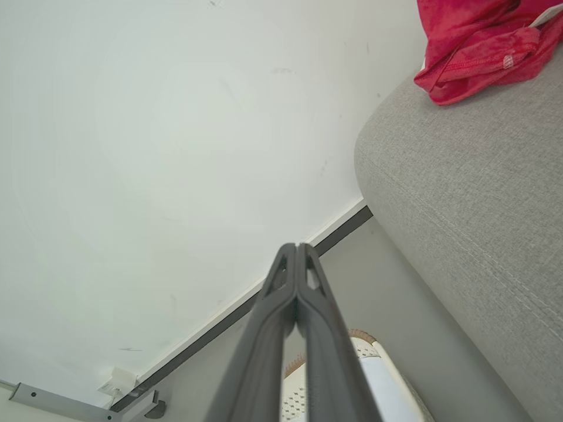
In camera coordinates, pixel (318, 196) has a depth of 75.2 cm.
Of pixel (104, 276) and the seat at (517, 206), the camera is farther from pixel (104, 276).
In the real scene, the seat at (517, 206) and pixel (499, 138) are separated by 6.5 cm, point to point.
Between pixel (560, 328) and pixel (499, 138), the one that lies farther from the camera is pixel (499, 138).
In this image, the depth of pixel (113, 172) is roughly 66.0 cm.
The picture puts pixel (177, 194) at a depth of 70.3 cm.
